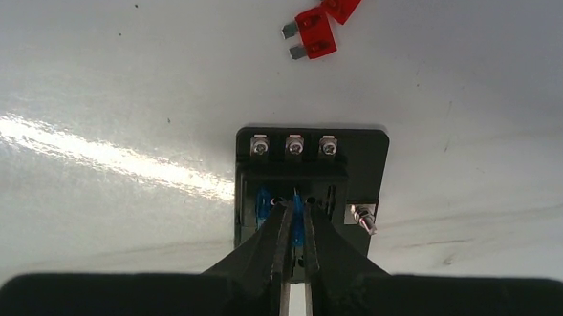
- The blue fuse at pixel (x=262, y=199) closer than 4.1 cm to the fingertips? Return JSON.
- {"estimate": true}
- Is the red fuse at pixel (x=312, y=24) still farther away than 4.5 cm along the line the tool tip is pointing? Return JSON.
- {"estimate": true}
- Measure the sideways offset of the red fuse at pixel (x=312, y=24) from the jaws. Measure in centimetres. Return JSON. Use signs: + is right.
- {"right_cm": 0.8}
